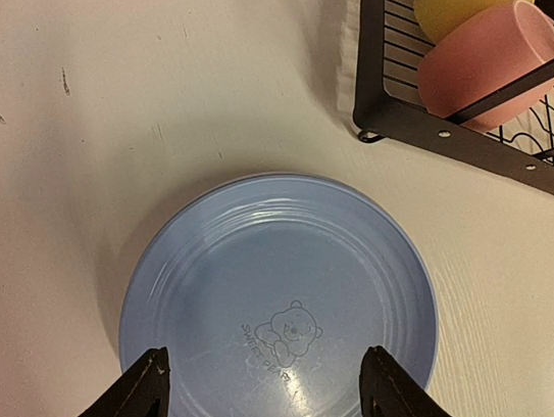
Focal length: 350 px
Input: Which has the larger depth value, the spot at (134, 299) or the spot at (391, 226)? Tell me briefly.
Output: the spot at (391, 226)
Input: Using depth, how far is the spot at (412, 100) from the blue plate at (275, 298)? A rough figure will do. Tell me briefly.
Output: 19 cm
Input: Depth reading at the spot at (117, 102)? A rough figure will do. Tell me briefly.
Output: Close to 23 cm.
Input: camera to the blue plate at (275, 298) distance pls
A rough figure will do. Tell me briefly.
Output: It's roughly 21 cm from the lens.
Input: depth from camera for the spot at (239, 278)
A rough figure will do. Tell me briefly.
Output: Looks like 21 cm.
